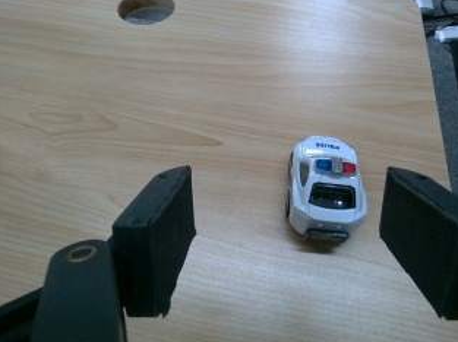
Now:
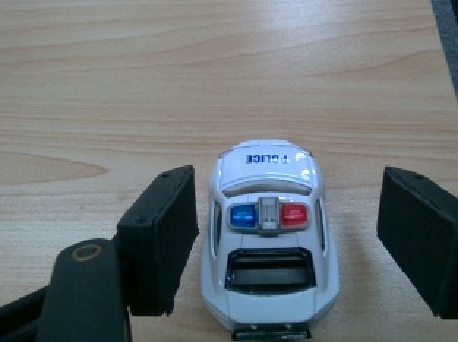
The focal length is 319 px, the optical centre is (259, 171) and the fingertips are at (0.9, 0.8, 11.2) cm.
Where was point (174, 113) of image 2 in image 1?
[263, 116]
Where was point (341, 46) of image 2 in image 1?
[371, 90]
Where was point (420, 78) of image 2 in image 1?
[420, 117]
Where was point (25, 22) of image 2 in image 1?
[163, 45]
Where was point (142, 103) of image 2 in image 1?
[242, 106]
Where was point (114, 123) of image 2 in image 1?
[225, 116]
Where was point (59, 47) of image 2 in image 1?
[187, 64]
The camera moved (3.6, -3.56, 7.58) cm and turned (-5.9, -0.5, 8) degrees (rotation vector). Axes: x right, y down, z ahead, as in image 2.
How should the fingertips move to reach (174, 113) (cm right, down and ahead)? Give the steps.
Match in image 1: (263, 116)
Lens distortion: small
With the camera's turn undone = (263, 116) rotated by (5.9, 0.5, -8) degrees = (256, 81)
Shift in x = 256 - 174 = 82 px
Pixels from centre = 256 - 259 = -3 px
Depth = (focal length × move right - pixels from centre × move ahead) / shift = (319 × 3.6 - (-3) × 7.58) / 82 = (1148.4 - (-22.74)) / 82 = 1171.14 / 82 = 14.3 cm
Right of the camera = (x - centre x) × depth / focal length = (174 - 259) × 14.3 / 319 = -3.8 cm
Down from the camera = (y - centre y) × depth / focal length = (113 - 171) × 14.3 / 319 = -2.6 cm
From the fingertips = (right, down, depth) - fingertips = (-3.8, -2.6, 14.3) - (0.9, 0.8, 11.2) = (-4.7, -3.4, 3.1) cm
Between the fingers? no
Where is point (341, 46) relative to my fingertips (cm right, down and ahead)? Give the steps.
Match in image 1: (371, 90)
Lens distortion: small
With the camera's turn undone = (371, 90) rotated by (5.9, 0.5, -8) degrees = (363, 38)
Shift in x = 363 - 341 = 22 px
Pixels from centre = 363 - 259 = 104 px
Depth = (focal length × move right - pixels from centre × move ahead) / shift = (319 × 3.6 - 104 × 7.58) / 22 = (1148.4 - 788.32) / 22 = 360.08 / 22 = 16.4 cm
Right of the camera = (x - centre x) × depth / focal length = (341 - 259) × 16.4 / 319 = 4.2 cm
Down from the camera = (y - centre y) × depth / focal length = (46 - 171) × 16.4 / 319 = -6.4 cm
From the fingertips = (right, down, depth) - fingertips = (4.2, -6.4, 16.4) - (0.9, 0.8, 11.2) = (3.3, -7.2, 5.2) cm
Between the fingers? no
